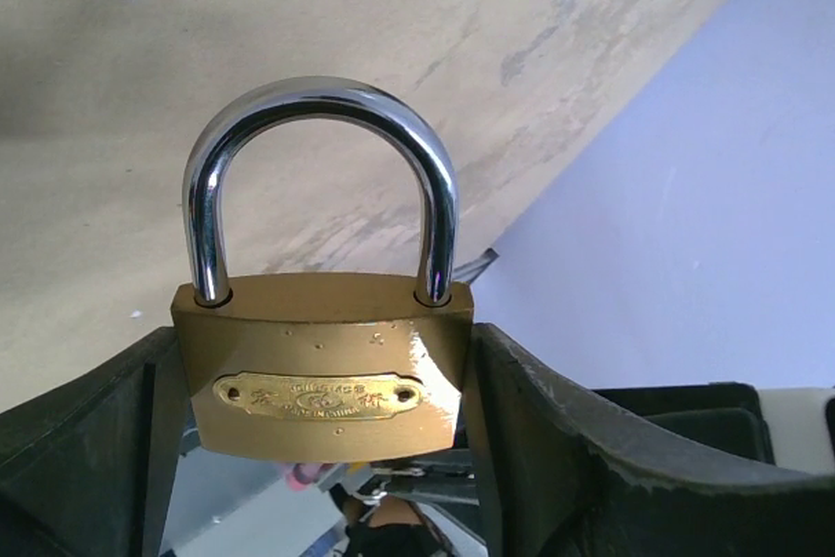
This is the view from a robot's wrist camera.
* **gripper opening for the padlock at pixel (x=325, y=350) (mm):** 54
